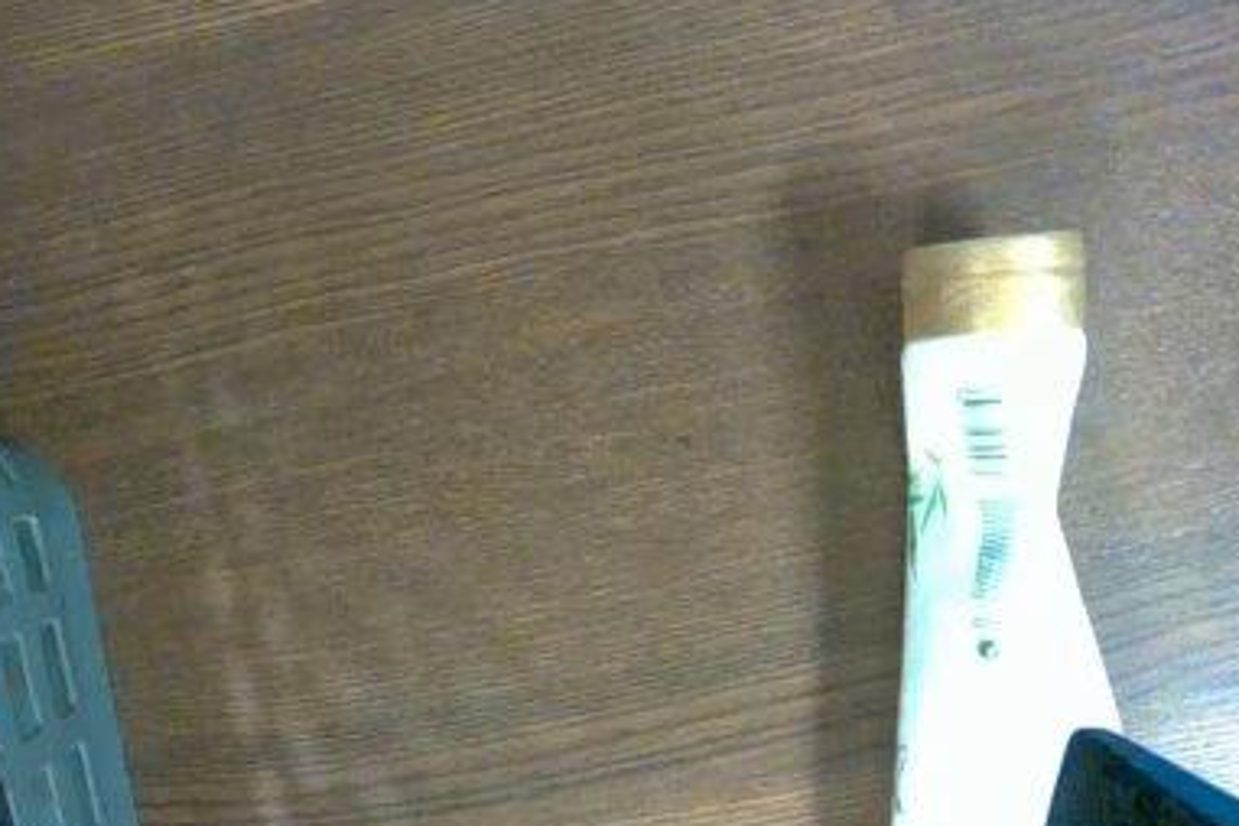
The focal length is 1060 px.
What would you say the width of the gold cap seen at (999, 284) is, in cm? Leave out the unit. 2.6
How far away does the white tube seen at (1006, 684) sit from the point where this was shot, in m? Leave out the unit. 0.296
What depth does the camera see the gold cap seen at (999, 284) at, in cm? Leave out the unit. 29.1
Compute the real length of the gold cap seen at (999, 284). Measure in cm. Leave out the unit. 4.7
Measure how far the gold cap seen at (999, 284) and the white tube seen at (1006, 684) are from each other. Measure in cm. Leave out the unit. 11.2
